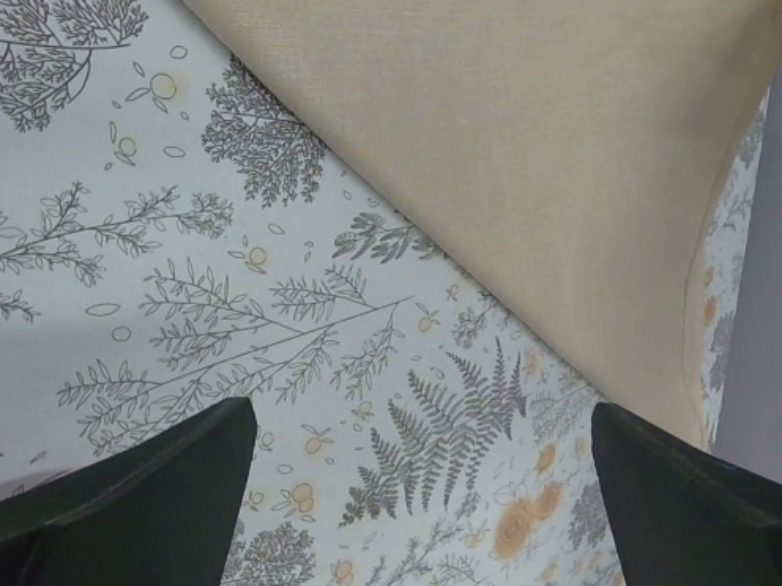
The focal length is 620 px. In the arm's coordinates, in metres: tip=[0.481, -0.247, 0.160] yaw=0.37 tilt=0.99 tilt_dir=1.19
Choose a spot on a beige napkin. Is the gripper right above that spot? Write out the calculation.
Beige napkin: at (549, 109)
Where the gripper would land: (174, 334)
Error right in the image ≈ 0.230 m
Error up in the image ≈ 0.106 m
Image right, in the arm's axes = (cos(yaw), sin(yaw)) = (cos(0.37), sin(0.37)) = (0.932, 0.362)
Image up, in the arm's axes = (-sin(yaw), cos(yaw)) = (-0.362, 0.932)
Move = error right × image right + error up × image up = 0.230 × (0.932, 0.362) + 0.106 × (-0.362, 0.932) = (0.176, 0.182) m
Target = tip + move = (0.481, -0.247) + (0.176, 0.182) = (0.657, -0.065) m
Length of the move = √(0.176² + 0.182²) = 0.253 m
Lined up (within 0.02 m)? 0.253 ≥ 0.02, so no
